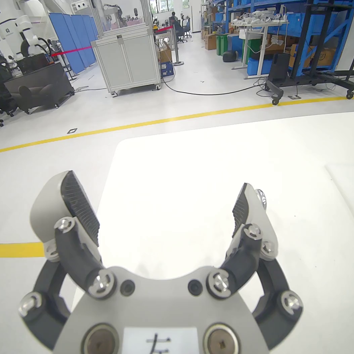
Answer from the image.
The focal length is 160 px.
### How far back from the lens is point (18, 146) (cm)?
That's 209.0 centimetres.

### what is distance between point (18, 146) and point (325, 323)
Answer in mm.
Approximately 3205 millimetres.

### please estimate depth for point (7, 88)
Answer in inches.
Maybe 101.9 inches.

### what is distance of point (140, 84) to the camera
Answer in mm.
2845 millimetres from the camera.

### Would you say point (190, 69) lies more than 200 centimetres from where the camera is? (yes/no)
Yes.

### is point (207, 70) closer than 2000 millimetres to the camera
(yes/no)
No.

